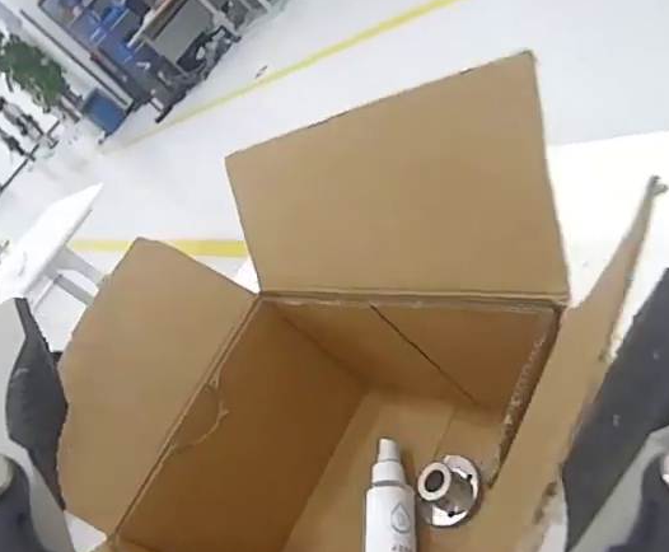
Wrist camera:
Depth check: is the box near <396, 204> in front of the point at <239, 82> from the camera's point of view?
yes
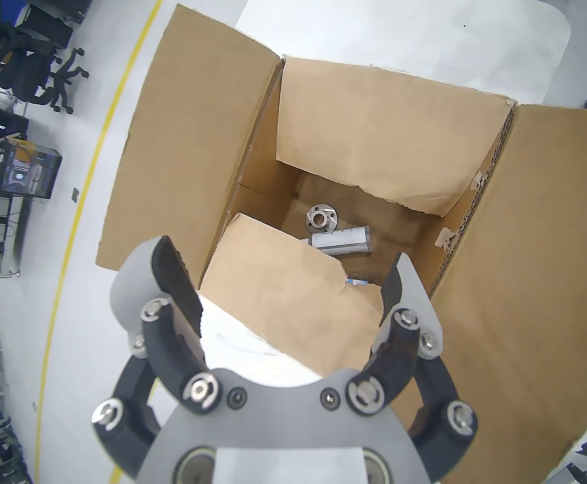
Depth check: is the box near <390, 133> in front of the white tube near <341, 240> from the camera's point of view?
yes
